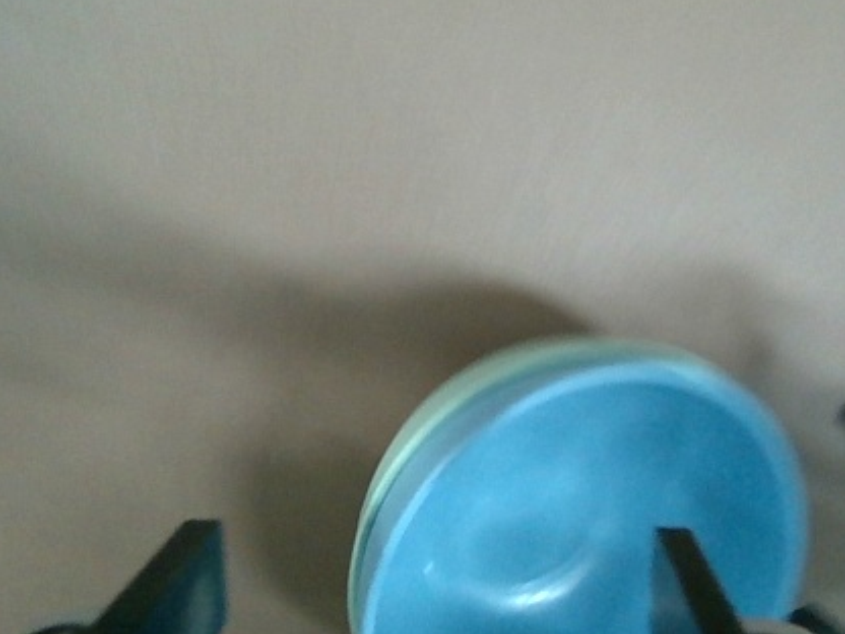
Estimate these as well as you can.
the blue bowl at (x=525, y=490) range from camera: 9.8 inches
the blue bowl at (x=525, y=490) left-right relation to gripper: right
